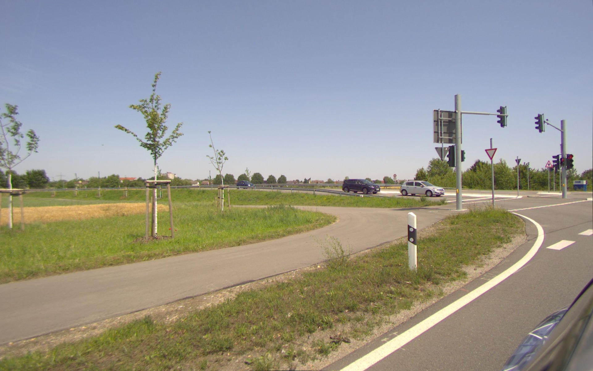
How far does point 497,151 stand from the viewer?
45.5 ft

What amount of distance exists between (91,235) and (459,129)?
1791 cm

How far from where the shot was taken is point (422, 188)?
28716mm

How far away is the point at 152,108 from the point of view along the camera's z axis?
967 cm

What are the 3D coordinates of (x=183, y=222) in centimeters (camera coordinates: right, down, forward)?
(-517, 183, 1454)

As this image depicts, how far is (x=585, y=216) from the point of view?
1227 centimetres

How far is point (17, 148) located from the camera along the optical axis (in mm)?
12874

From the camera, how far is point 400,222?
1260 cm

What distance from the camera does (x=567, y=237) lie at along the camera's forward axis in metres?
7.93

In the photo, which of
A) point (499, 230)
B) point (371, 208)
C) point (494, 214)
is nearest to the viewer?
point (499, 230)

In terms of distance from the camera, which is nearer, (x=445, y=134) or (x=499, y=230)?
(x=499, y=230)

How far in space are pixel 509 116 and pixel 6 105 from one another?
89.5 ft

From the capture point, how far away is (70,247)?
8.68 m

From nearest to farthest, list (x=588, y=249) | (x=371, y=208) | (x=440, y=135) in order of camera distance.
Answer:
1. (x=588, y=249)
2. (x=440, y=135)
3. (x=371, y=208)

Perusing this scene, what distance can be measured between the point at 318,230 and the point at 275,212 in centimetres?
612

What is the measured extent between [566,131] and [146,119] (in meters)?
30.2

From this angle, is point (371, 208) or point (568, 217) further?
point (371, 208)

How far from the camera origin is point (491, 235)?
8326mm

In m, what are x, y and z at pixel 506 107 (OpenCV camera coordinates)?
(14.03, -4.69, 20.11)

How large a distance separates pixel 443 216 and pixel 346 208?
6650mm

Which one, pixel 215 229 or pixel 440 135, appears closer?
pixel 215 229

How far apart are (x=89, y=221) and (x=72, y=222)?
82 centimetres

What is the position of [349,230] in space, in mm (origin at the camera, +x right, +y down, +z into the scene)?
(2003, 1648, 10798)
